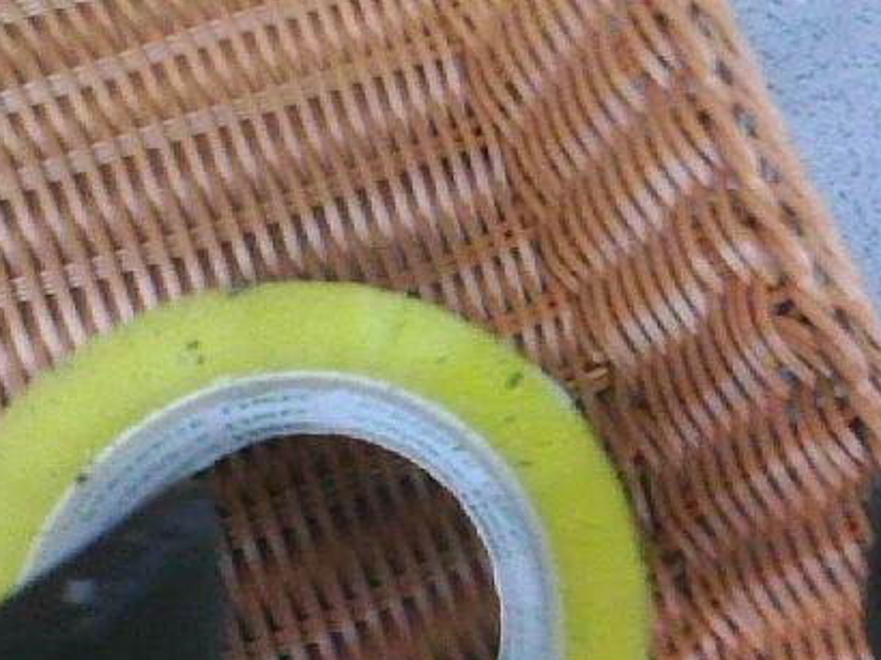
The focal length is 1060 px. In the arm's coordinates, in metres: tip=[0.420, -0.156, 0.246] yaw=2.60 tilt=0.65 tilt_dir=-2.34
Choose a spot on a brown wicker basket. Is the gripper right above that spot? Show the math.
Brown wicker basket: pixel (443, 65)
Where the gripper would land: (429, 600)
Error right in the picture ≈ -0.004 m
Error up in the picture ≈ 0.125 m
Picture right, in the arm's axes = (cos(yaw), sin(yaw)) = (cos(2.60), sin(2.60)) = (-0.857, 0.516)
Picture up, in the arm's axes = (-sin(yaw), cos(yaw)) = (-0.516, -0.857)
Move = error right × picture right + error up × picture up = -0.004 × (-0.857, 0.516) + 0.125 × (-0.516, -0.857) = (-0.061, -0.109) m
Goal = tip + move = (0.420, -0.156) + (-0.061, -0.109) = (0.359, -0.265) m
Length of the move = √((-0.061)² + (-0.109)²) = 0.125 m
Lined up (within 0.02 m)? 0.125 ≥ 0.02, so no
